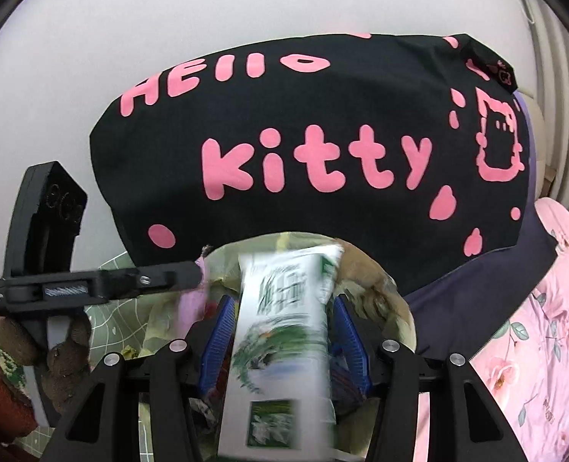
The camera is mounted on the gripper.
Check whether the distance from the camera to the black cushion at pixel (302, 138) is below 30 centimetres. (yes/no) yes
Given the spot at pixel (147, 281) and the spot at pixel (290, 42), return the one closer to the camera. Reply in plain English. The spot at pixel (147, 281) sits closer.
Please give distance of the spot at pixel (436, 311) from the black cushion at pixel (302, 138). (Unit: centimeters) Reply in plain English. Roughly 38.7 centimetres.
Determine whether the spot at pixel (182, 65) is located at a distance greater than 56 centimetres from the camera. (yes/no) no
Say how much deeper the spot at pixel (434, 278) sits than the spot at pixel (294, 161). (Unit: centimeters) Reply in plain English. by 16.5 centimetres
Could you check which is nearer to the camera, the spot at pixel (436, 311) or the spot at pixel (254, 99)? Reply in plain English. The spot at pixel (254, 99) is in front.
